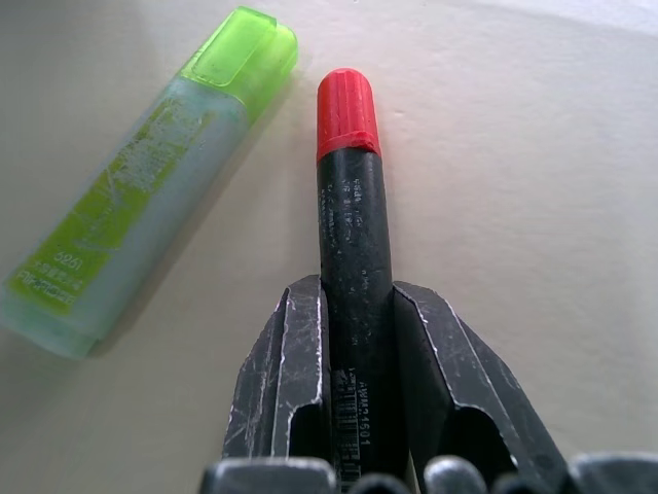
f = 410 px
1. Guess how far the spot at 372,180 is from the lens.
10.0 centimeters
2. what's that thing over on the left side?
a highlighter with a green cap
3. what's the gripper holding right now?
it's holding a black marker with a red cap.
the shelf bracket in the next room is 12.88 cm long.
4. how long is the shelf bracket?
12.88 cm
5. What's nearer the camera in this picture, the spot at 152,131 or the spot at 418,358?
the spot at 418,358
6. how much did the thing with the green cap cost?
can't tell from the photo
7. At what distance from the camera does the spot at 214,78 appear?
11.6 centimeters
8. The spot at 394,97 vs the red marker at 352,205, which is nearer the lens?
the red marker at 352,205
